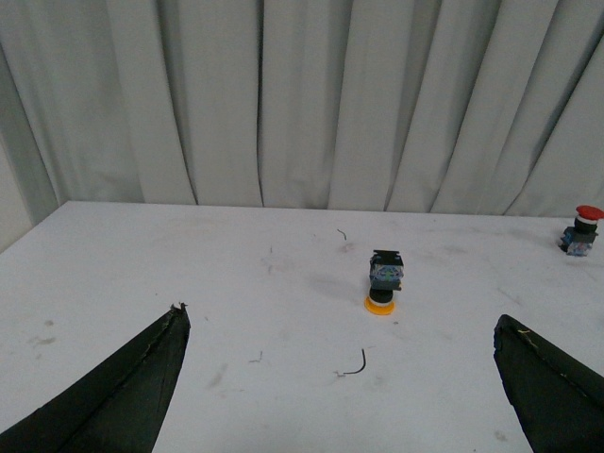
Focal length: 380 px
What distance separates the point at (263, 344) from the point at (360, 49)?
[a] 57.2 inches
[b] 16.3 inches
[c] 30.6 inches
[b] 16.3 inches
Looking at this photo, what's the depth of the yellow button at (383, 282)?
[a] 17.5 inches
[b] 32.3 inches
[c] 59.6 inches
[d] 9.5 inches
[a] 17.5 inches
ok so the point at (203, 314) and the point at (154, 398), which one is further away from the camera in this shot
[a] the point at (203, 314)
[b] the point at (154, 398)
[a] the point at (203, 314)
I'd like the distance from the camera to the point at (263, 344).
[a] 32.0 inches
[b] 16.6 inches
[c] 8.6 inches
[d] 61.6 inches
[b] 16.6 inches
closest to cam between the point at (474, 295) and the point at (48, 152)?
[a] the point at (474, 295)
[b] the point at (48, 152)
[a] the point at (474, 295)
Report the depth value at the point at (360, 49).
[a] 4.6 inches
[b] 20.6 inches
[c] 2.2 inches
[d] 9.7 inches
[b] 20.6 inches
